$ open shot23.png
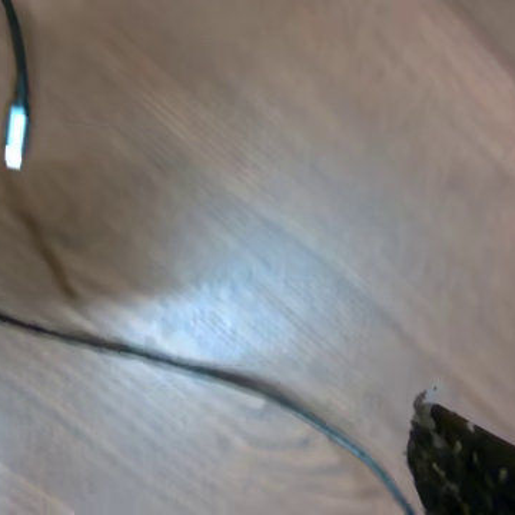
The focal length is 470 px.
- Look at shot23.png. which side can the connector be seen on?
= left
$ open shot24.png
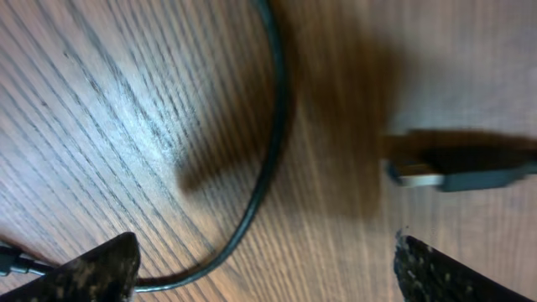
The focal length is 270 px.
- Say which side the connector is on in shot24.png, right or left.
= right
